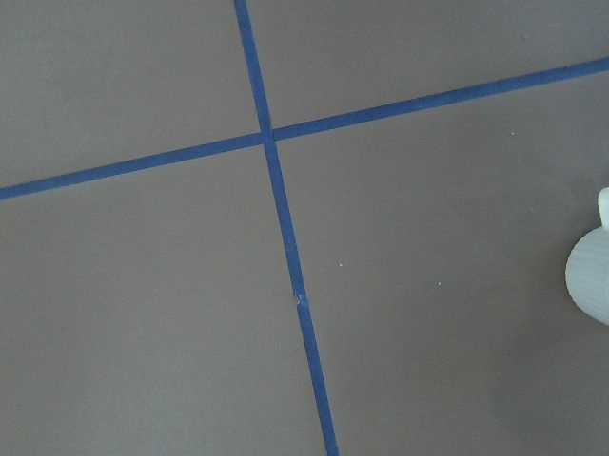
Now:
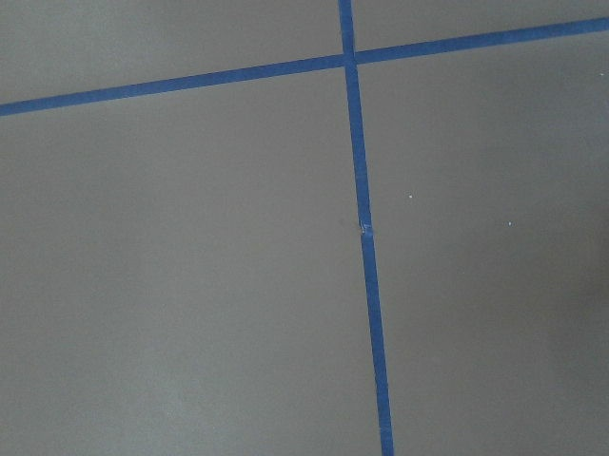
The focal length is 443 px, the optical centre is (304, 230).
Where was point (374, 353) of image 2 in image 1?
[321, 420]
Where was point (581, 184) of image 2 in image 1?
[502, 240]
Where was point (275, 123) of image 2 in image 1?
[202, 203]
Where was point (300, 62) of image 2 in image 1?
[220, 142]
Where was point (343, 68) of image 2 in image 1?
[262, 146]
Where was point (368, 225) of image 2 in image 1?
[303, 295]
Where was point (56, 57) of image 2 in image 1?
out of view
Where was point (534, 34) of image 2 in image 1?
[443, 99]
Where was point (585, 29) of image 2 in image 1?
[491, 91]
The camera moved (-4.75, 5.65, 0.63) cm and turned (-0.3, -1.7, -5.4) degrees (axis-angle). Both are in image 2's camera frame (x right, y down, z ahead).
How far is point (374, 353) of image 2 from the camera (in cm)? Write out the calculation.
In image 1: (321, 420)
Lens distortion: small
Without the rotation = (321, 420) rotated by (0.3, 1.7, 5.4) degrees = (316, 419)
Disparity in y = 419 - 353 = 66 px
Pixels from centre = 419 - 230 = 189 px
Depth = (focal length * move down - pixels from centre * move ahead) / disparity = (443 * 5.65 - 189 * 0.63) / 66 = (2502.95 - 119.07) / 66 = 2383.88 / 66 = 36.1 cm
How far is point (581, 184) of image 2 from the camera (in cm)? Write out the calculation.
In image 1: (502, 240)
Lens distortion: small
Without the rotation = (502, 240) rotated by (0.3, 1.7, 5.4) degrees = (516, 257)
Disparity in y = 257 - 184 = 73 px
Pixels from centre = 257 - 230 = 27 px
Depth = (focal length * move down - pixels from centre * move ahead) / disparity = (443 * 5.65 - 27 * 0.63) / 73 = (2502.95 - 17.01) / 73 = 2485.94 / 73 = 34.1 cm
